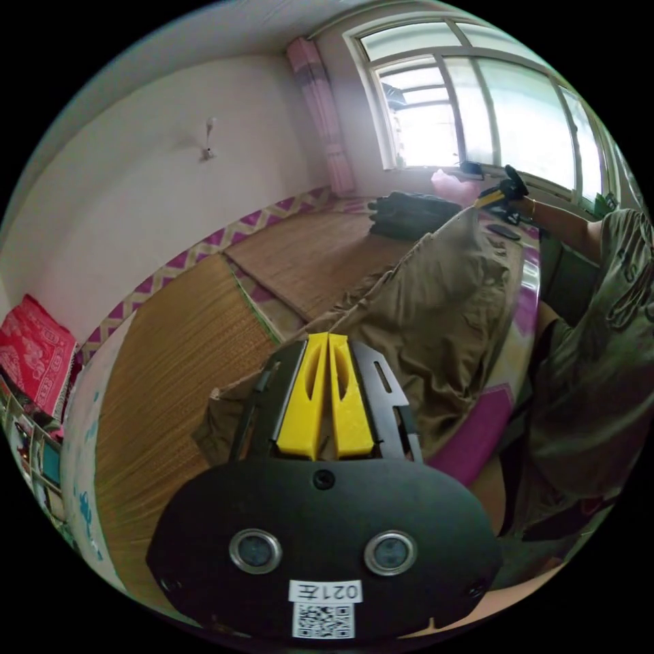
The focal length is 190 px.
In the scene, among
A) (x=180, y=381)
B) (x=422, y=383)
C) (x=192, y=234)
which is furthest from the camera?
(x=192, y=234)

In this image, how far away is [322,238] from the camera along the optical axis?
45.15 inches

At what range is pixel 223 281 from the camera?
1032 mm

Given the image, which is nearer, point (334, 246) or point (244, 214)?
point (334, 246)

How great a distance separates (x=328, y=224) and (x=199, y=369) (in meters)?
1.37

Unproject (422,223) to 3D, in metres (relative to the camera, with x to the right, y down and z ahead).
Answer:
(0.456, -0.554, 0.821)

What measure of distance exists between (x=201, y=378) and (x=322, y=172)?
9.262 feet

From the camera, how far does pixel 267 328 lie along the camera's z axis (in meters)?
0.59

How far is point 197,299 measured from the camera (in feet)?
3.13

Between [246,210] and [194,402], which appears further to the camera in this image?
[246,210]

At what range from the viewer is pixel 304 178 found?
6.649 feet

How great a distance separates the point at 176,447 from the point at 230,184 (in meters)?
2.42

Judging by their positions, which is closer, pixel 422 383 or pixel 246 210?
pixel 422 383

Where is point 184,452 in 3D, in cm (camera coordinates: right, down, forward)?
(-37.0, 29.9, 34.6)

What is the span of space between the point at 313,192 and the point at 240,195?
97.3 centimetres

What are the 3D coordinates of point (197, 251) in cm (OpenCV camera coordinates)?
(-152.5, -92.9, 176.0)

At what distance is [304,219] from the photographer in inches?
68.58

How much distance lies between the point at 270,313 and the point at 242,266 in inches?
27.85

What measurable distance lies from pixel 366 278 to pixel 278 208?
6.865 feet

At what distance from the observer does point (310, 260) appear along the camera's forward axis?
93.6 cm

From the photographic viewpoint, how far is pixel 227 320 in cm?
68.7

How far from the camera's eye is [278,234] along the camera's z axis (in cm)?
156.0

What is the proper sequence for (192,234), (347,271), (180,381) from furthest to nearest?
(192,234), (347,271), (180,381)
